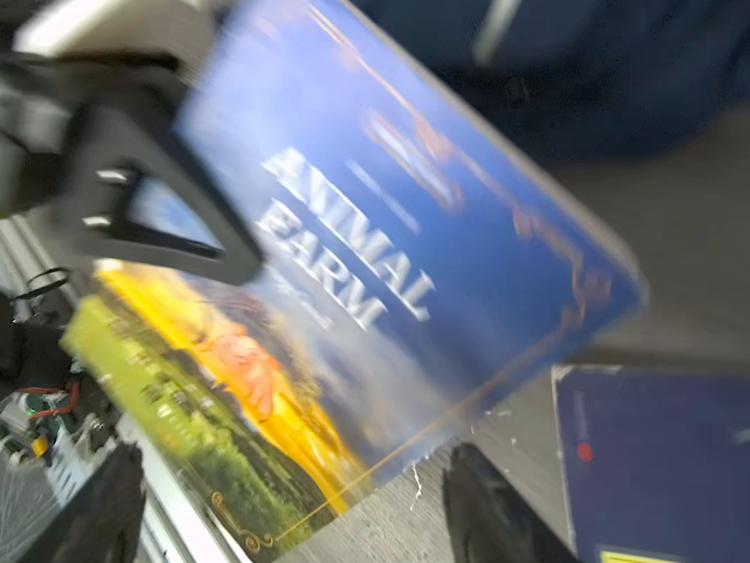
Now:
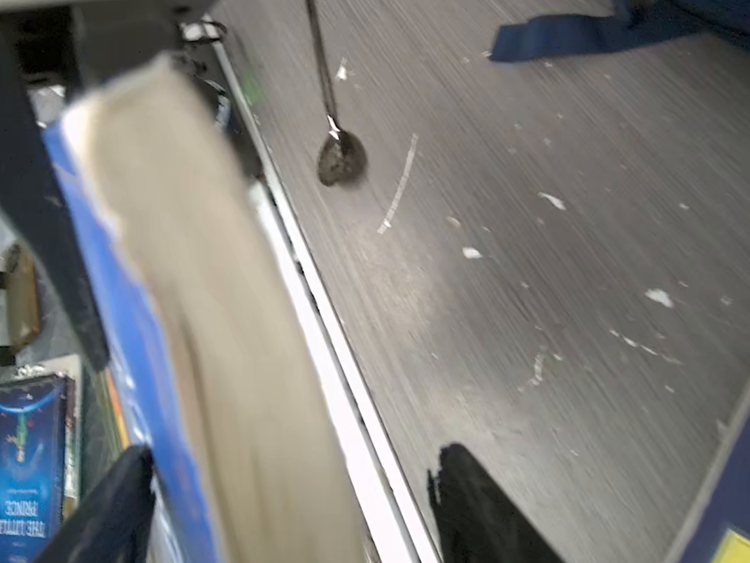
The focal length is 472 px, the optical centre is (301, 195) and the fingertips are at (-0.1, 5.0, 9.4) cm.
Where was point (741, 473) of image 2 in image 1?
[582, 489]
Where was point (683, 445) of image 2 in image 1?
[542, 487]
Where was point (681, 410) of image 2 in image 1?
[530, 456]
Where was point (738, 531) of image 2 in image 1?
[607, 549]
